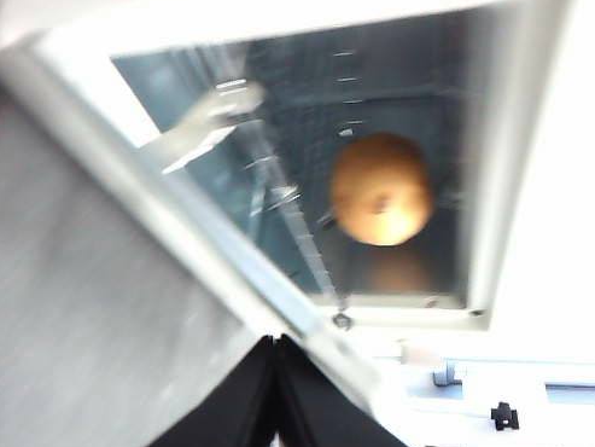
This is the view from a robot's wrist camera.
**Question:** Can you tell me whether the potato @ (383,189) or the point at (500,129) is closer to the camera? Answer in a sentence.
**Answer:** The point at (500,129) is the nearer one.

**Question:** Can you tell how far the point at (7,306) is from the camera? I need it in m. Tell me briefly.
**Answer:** Roughly 0.225 m.

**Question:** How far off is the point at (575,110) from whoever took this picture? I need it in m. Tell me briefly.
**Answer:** Roughly 0.194 m from the viewpoint.

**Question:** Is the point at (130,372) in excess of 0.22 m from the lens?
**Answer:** Yes.

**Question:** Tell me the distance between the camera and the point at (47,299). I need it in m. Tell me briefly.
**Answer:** Approximately 0.249 m.

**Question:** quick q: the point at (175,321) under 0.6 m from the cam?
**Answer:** Yes.

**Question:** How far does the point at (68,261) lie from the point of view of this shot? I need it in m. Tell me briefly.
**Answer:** 0.263 m, roughly.

